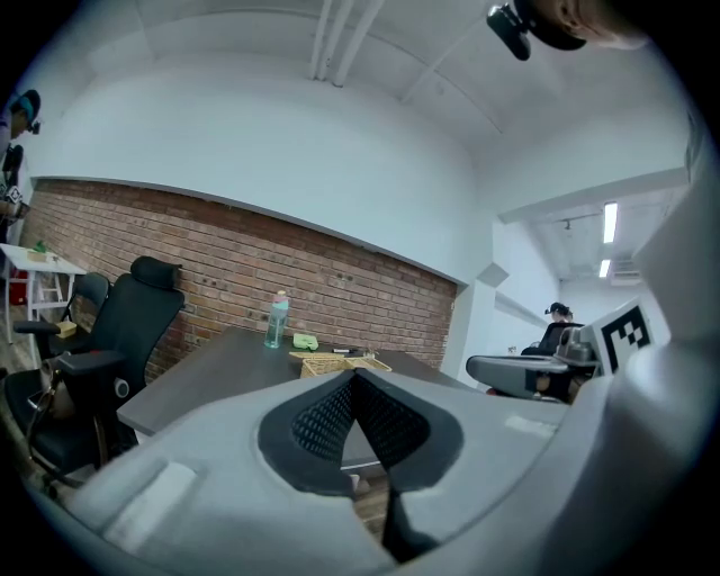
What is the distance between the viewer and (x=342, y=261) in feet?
3.604

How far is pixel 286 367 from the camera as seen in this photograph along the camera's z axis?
23.18 inches

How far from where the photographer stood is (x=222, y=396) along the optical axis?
30.6cm

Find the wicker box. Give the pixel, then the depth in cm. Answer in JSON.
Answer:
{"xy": [334, 363], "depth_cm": 52.4}

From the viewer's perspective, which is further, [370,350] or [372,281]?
[372,281]

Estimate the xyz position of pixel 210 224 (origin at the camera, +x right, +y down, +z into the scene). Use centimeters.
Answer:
(-87.1, -36.9, 79.3)

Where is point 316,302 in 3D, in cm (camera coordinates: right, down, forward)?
(-25.3, 9.9, 103.4)

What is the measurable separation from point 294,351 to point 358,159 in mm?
1246

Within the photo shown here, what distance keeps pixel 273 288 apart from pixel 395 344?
94.6cm

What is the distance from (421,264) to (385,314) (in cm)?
45.2

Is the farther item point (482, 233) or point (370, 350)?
point (482, 233)

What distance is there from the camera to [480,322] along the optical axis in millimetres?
1361

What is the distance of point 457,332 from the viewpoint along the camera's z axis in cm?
138.7

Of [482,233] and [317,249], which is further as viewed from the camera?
[482,233]

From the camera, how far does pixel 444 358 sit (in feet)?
4.640

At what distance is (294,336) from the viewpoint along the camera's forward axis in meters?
0.901

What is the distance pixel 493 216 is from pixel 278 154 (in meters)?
1.791

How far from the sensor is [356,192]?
0.990m
